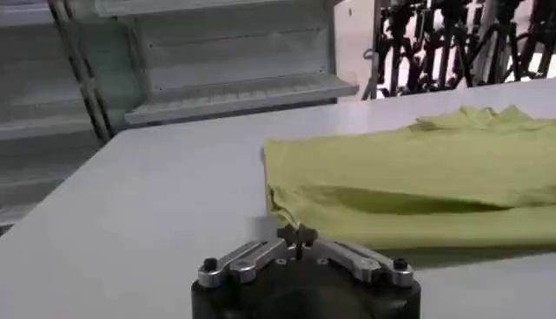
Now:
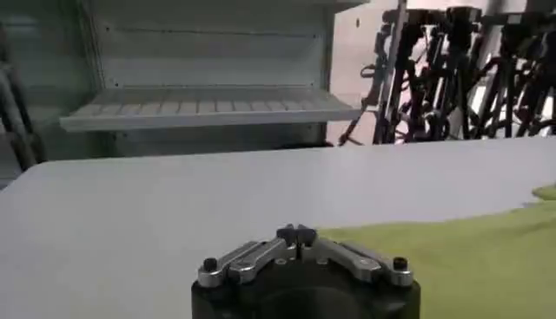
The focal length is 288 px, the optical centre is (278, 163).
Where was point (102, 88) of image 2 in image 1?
[150, 93]
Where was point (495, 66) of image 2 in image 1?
[495, 33]
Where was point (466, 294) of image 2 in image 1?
[363, 160]
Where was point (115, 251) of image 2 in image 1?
[174, 158]
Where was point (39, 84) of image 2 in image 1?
[110, 91]
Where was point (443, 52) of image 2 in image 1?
[437, 26]
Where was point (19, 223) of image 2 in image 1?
[123, 153]
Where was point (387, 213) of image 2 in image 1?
[336, 134]
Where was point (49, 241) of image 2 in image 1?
[140, 157]
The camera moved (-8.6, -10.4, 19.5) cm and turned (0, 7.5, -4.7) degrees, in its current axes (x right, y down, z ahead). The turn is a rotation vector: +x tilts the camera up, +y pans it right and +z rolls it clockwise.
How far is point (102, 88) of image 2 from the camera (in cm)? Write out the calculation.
Same point in image 1: (150, 93)
Lens distortion: small
Without the rotation = (150, 93) rotated by (0, -7.5, 4.7) degrees = (109, 76)
Disparity in y = 76 - 88 = -12 px
Pixels from centre = 76 - 163 = -87 px
Depth = (focal length * move down - pixels from centre * move ahead) / disparity = (288 * (-10.4) - (-87) * 19.5) / (-12) = (-2995.2 - (-1696.5)) / (-12) = -1298.7 / (-12) = 108.2 cm
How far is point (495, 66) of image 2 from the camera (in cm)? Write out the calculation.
Same point in image 1: (495, 33)
Lens distortion: small
Without the rotation = (495, 33) rotated by (0, -7.5, 4.7) degrees = (450, 59)
Disparity in x = 450 - 495 = -45 px
Pixels from centre = 450 - 278 = 172 px
Depth = (focal length * move right - pixels from centre * move ahead) / disparity = (288 * (-8.6) - 172 * 19.5) / (-45) = (-2476.8 - 3354) / (-45) = -5830.8 / (-45) = 129.6 cm
